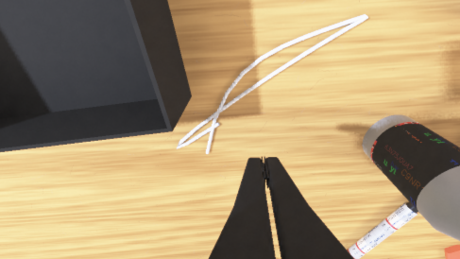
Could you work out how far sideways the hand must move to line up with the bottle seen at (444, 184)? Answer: right 11.5 centimeters
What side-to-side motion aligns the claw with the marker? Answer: right 16.1 centimeters
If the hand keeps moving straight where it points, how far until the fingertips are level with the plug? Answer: 9.7 centimeters
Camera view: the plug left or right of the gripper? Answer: right
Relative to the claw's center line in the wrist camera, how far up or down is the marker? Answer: down 16.0 centimeters
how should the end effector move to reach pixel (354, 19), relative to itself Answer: right 7.2 centimeters, up 7.2 centimeters, forward 7.7 centimeters
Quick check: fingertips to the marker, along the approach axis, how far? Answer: 8.6 centimeters
